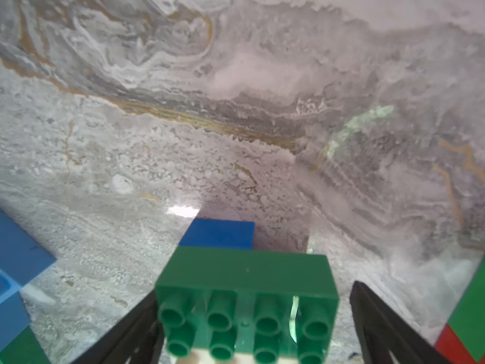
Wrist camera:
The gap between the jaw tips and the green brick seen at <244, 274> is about 2.8cm.
